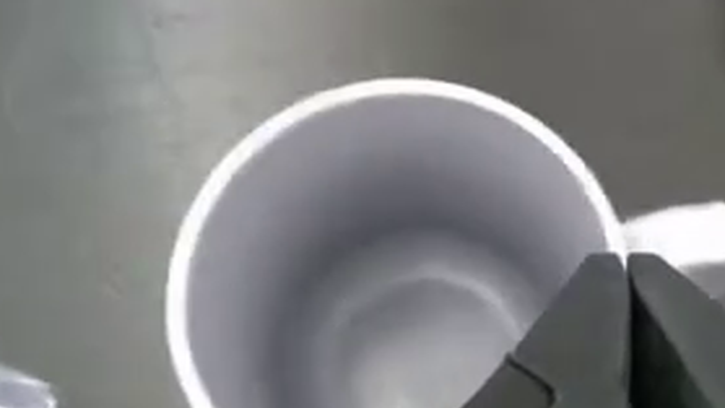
Camera-to-spot at column 575, row 165 range? Answer in a sentence.
=> The spot at column 575, row 165 sits 0.163 m from the camera.
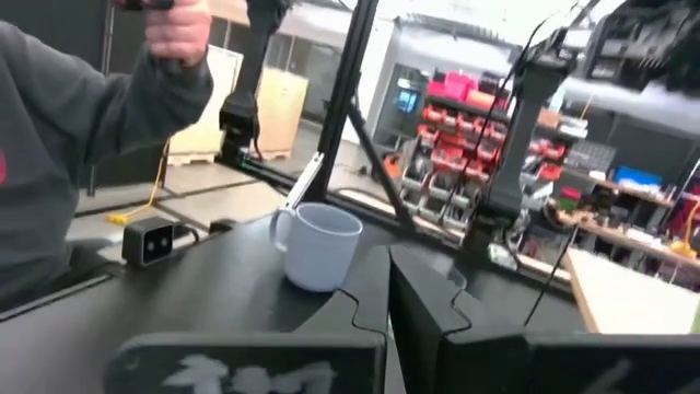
Camera-to-spot at column 492, row 183 range? Answer in a sentence.
=> The spot at column 492, row 183 sits 0.676 m from the camera.
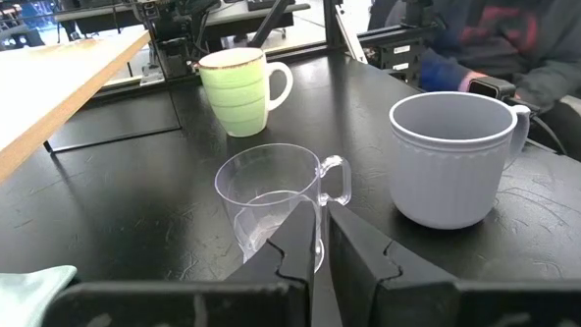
Camera-to-spot at column 211, row 60 range? Answer in a sentence.
=> The spot at column 211, row 60 sits 0.404 m from the camera.
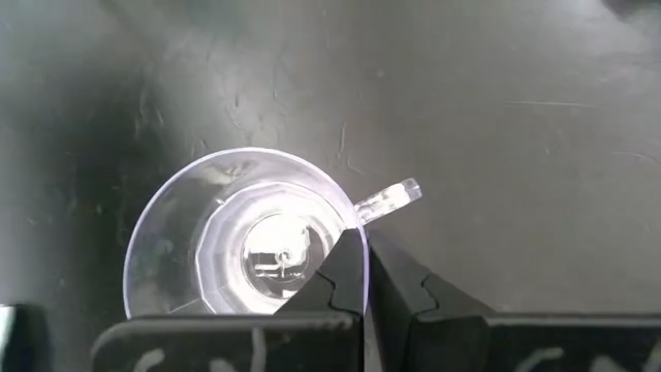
Camera-to-spot at column 120, row 160 range? Answer in a sentence.
=> The spot at column 120, row 160 sits 0.229 m from the camera.
